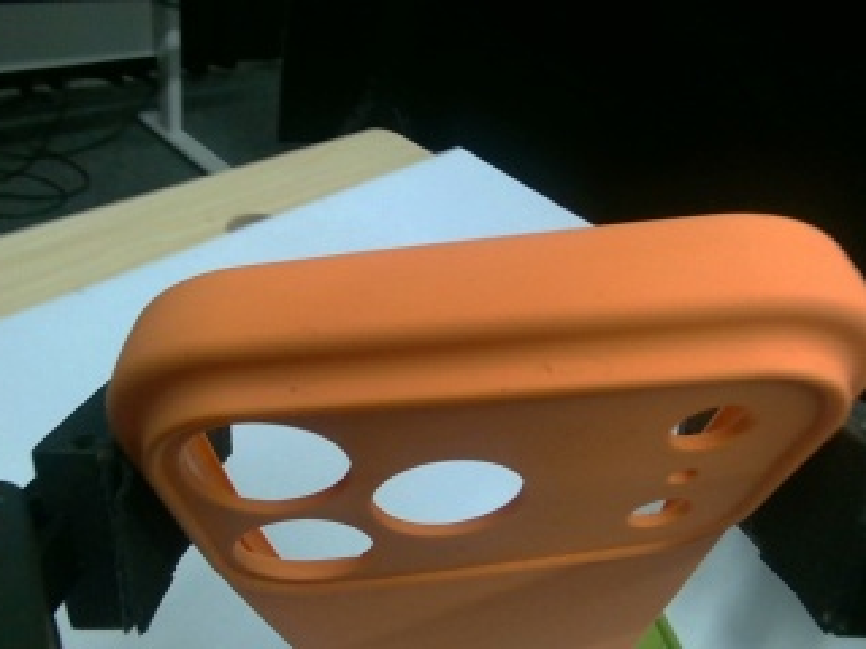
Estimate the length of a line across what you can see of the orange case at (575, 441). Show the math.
True size ≈ 7.4 cm
Edges: (152, 486), (846, 413)
Size in pixels = √((846 - 152)² + (486 - 413)²) = 698 px
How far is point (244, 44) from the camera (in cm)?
216.4
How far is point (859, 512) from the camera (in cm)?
6.9
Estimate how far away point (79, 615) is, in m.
0.07
